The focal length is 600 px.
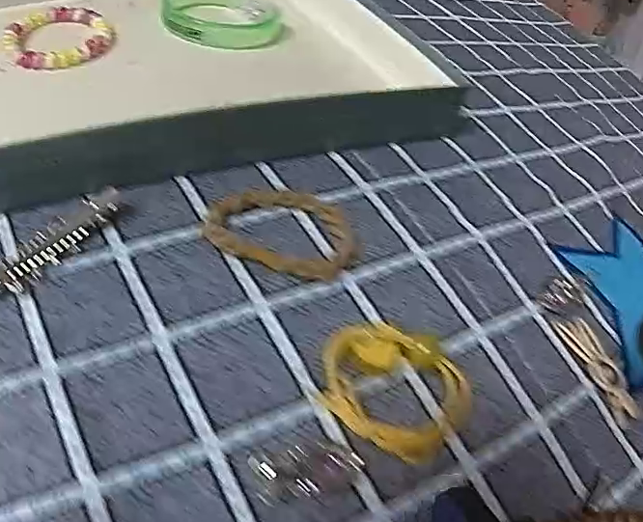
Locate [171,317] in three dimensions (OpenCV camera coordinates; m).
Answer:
(-0.052, 0.020, 0.201)

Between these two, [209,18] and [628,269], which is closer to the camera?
[628,269]

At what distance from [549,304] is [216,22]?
0.257 meters

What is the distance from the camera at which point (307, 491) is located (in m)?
0.172

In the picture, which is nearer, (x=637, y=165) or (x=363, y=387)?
(x=363, y=387)

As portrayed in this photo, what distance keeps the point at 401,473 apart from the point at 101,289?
122 millimetres

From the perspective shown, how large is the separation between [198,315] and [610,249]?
9.19 inches

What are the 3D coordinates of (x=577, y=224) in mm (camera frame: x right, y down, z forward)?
(146, -23, 314)

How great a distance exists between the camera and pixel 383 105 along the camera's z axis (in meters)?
0.284

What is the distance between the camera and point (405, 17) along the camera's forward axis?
45.1cm

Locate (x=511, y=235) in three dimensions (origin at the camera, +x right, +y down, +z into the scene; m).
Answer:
(0.095, -0.014, 0.287)

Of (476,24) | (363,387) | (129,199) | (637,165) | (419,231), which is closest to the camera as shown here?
(363,387)

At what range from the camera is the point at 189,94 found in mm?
292

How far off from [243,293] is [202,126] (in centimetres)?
7.2

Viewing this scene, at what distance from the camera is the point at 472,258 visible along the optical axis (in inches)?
10.47

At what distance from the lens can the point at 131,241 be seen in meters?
0.221

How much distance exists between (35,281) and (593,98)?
44.7 cm

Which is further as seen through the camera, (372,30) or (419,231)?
(372,30)

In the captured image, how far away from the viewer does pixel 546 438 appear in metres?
0.211

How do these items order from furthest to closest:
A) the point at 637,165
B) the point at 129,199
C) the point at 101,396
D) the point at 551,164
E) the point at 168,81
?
the point at 637,165
the point at 551,164
the point at 168,81
the point at 129,199
the point at 101,396

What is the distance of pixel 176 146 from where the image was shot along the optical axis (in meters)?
0.236

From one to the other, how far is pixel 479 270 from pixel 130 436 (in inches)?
6.56

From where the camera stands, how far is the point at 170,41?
328 mm
